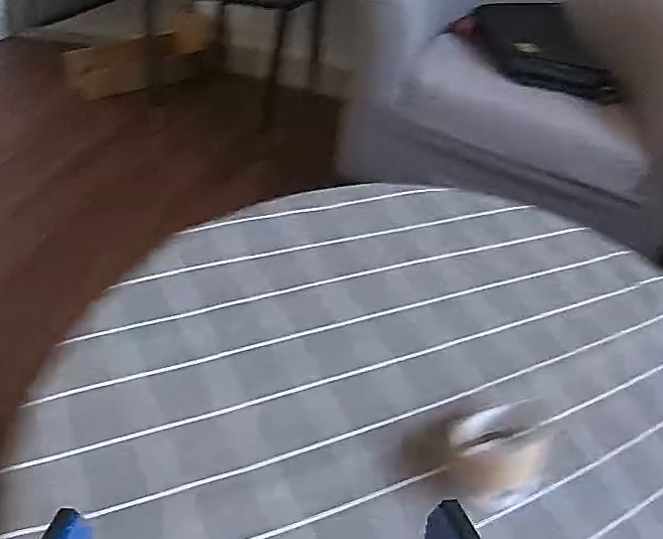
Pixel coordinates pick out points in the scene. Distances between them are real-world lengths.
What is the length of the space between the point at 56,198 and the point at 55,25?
1.340 metres

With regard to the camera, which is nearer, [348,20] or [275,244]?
[275,244]

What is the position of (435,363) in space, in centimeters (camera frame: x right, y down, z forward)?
(5.5, 4.8, 31.6)

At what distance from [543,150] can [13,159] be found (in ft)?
3.968

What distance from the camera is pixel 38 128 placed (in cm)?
149.2

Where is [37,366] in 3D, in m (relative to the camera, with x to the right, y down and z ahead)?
(-0.474, 0.149, 0.897)

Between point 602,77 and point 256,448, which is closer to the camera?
point 256,448

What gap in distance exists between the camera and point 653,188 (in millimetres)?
1022

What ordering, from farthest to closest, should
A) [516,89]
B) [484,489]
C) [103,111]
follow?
1. [103,111]
2. [516,89]
3. [484,489]

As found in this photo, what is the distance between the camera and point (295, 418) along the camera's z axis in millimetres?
275

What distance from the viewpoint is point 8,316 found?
97.1 cm

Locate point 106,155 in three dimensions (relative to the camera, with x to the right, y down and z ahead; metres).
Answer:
(-0.539, -0.290, 1.406)

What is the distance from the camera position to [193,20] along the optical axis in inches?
68.15

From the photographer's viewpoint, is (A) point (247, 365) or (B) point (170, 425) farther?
(A) point (247, 365)

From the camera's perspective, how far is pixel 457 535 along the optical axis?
9.8 cm

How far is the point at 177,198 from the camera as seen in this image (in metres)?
1.299

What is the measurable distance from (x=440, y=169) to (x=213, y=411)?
94.8 cm

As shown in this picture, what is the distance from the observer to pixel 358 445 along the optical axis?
0.269 meters

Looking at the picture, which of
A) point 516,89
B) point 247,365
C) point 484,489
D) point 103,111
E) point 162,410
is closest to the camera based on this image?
point 484,489

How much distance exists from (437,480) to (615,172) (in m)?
0.946

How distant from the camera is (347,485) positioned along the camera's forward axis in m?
0.251

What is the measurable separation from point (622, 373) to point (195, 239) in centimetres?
27.0

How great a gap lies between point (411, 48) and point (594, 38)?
524 millimetres
